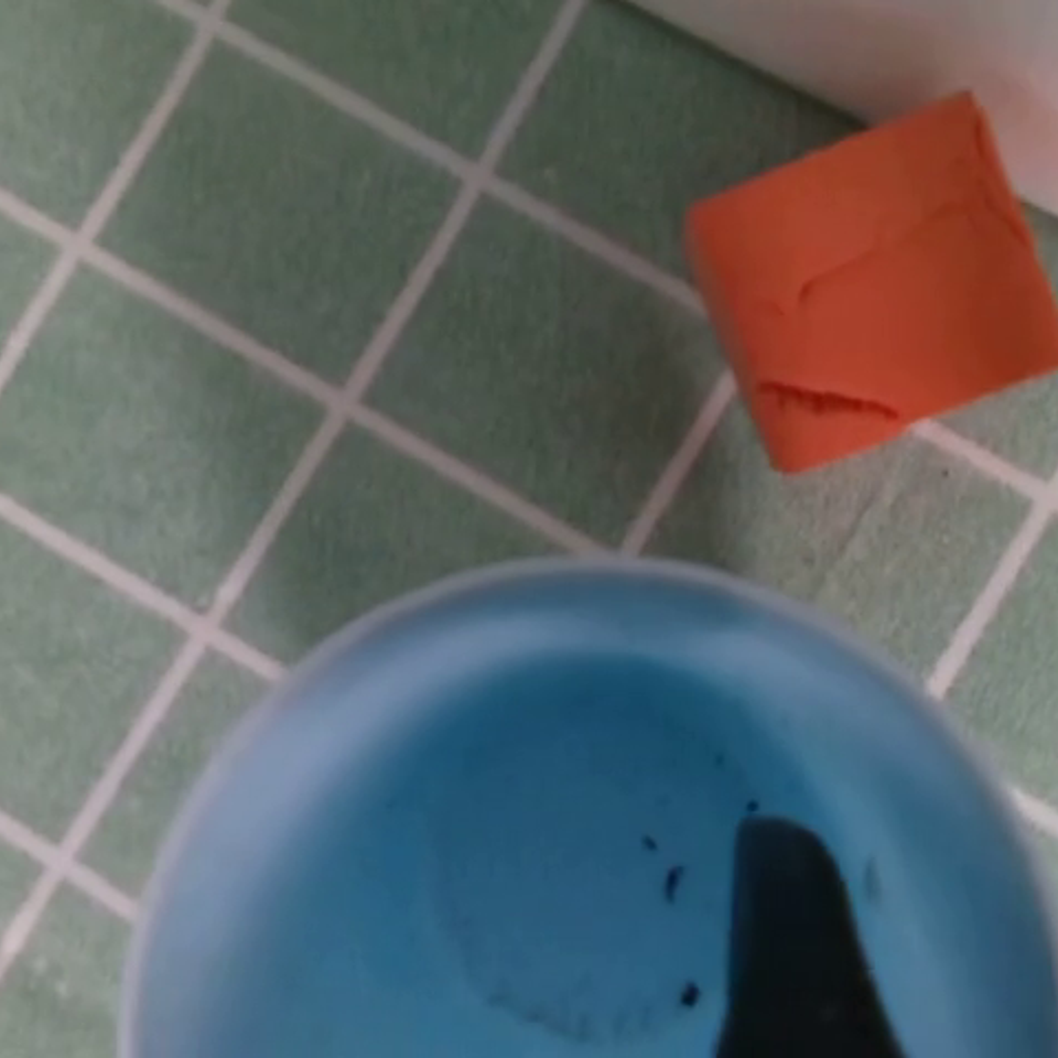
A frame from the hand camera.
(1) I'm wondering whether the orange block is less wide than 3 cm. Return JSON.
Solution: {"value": false}
